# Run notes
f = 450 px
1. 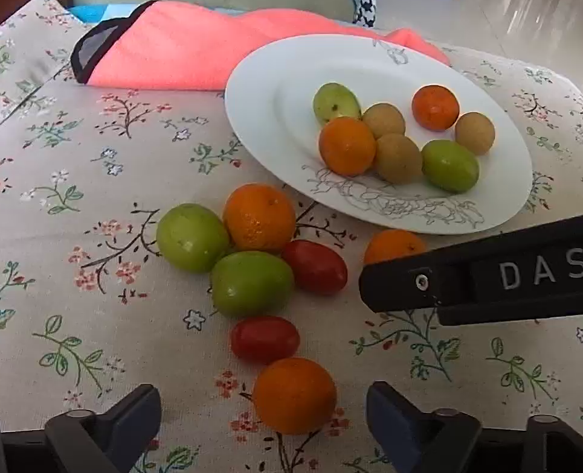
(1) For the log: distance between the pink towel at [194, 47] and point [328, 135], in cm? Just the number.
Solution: 13.9
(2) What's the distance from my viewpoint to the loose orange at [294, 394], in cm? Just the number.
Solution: 15.3
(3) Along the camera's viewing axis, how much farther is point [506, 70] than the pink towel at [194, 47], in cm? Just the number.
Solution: 10.6
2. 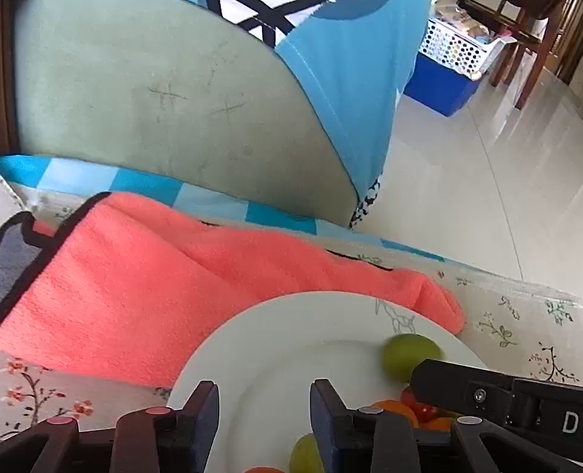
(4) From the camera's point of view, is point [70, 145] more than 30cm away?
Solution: Yes.
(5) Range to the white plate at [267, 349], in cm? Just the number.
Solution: 23.1
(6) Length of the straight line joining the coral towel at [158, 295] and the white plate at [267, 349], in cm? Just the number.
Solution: 6.4
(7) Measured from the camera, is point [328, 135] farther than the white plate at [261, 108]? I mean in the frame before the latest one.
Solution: No.
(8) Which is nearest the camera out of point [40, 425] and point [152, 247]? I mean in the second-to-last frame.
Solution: point [40, 425]
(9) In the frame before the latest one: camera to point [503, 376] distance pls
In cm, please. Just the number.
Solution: 18.8
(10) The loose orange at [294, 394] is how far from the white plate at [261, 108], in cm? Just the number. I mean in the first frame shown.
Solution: 18.0
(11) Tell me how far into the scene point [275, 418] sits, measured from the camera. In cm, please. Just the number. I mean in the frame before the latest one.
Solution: 15.2
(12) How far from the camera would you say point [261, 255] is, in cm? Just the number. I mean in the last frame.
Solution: 27.4
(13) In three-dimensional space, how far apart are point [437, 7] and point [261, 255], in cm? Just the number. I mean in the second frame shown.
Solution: 157.4
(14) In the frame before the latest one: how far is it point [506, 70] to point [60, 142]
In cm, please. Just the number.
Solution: 41.4
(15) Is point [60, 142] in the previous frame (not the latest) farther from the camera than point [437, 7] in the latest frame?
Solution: No.
